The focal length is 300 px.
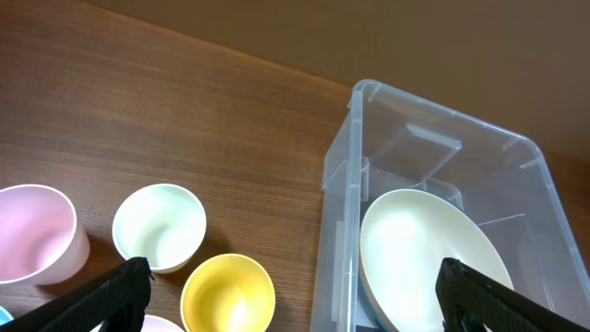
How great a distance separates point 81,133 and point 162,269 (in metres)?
0.228

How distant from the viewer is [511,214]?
0.397m

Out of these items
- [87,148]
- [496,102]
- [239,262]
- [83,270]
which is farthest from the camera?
[496,102]

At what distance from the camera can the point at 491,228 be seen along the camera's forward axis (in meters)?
0.418

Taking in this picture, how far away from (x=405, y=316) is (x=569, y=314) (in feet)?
0.530

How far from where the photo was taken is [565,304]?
31.0 cm

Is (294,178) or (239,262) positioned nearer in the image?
(239,262)

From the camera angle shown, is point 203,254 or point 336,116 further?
point 336,116

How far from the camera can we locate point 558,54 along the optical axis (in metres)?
0.454

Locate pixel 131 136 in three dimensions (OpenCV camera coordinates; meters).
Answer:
(-0.210, -0.038, 0.378)

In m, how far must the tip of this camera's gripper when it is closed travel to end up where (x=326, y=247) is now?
0.261

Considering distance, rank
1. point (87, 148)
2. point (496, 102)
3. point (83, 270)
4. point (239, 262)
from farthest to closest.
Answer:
point (496, 102) > point (87, 148) > point (83, 270) > point (239, 262)

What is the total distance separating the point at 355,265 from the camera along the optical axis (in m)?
0.250

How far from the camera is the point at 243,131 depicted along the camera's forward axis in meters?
0.433

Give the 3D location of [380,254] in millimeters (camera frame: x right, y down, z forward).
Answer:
(110, 116, 393)

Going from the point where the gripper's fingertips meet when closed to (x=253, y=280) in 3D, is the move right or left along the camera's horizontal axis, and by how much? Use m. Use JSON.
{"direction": "left", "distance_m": 0.039}

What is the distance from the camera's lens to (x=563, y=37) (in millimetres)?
430

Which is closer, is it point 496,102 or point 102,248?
point 102,248

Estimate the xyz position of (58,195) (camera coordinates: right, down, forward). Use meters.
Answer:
(-0.195, 0.023, 0.243)

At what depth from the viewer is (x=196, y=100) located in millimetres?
435

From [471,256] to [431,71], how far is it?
0.990ft

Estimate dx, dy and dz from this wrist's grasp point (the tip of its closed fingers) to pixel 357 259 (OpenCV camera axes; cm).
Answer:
(5.2, 4.5, 15.7)

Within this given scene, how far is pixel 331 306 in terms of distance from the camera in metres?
0.288

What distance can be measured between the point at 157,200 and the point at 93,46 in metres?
0.296

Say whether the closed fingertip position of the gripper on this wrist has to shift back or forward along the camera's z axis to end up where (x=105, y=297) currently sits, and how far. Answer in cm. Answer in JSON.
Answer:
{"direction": "back", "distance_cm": 2.2}

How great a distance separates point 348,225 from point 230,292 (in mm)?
149

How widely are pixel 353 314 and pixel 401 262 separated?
0.191 metres
